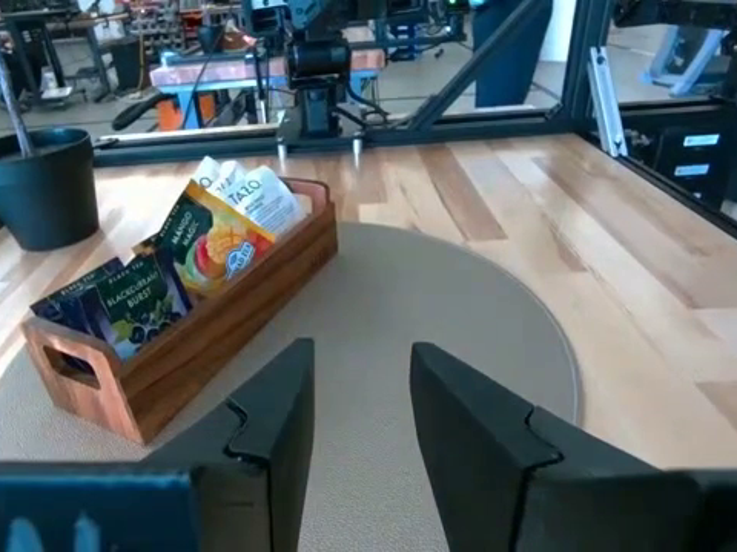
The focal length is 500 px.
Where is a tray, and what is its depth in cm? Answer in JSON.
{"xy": [137, 391], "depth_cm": 26.9}
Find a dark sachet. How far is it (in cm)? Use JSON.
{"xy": [134, 301], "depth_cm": 30.1}
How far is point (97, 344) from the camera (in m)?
0.251
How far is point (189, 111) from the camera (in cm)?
214.4
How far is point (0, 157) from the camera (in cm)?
50.8
